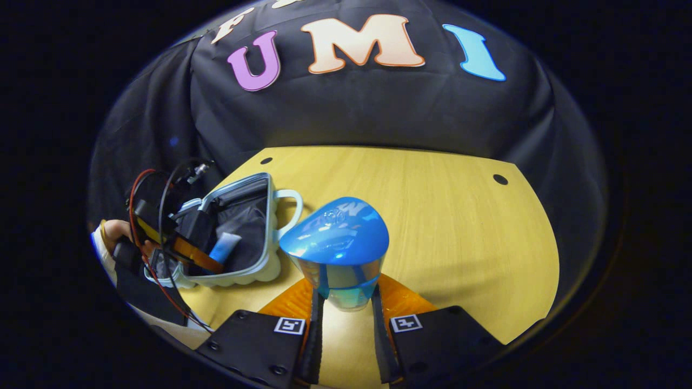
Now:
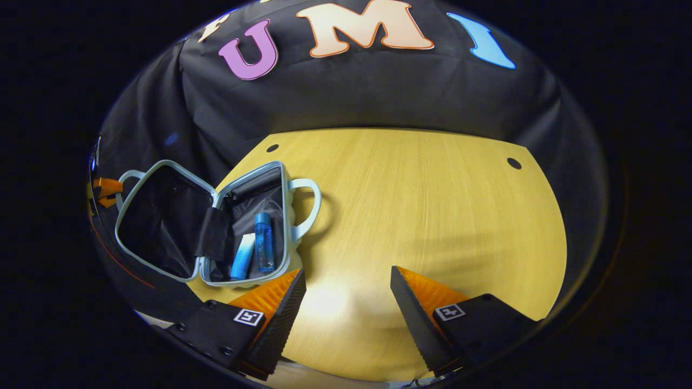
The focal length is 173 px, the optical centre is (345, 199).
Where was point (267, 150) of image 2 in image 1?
[261, 162]
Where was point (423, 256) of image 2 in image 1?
[400, 266]
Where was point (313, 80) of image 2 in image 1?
[310, 97]
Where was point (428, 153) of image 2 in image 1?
[413, 170]
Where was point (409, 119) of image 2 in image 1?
[397, 138]
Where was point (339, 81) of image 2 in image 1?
[334, 99]
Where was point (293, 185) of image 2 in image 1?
[278, 194]
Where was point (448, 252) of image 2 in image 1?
[427, 263]
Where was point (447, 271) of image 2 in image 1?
[426, 282]
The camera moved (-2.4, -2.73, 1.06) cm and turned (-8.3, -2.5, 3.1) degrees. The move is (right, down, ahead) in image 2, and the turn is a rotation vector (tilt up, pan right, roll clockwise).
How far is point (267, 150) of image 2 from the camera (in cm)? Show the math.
In image 1: (261, 162)
Lens distortion: too large to triangulate
Depth ≈ 66.8 cm
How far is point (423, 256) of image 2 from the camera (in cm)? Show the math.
In image 1: (400, 266)
Lens distortion: too large to triangulate
Depth ≈ 26.5 cm
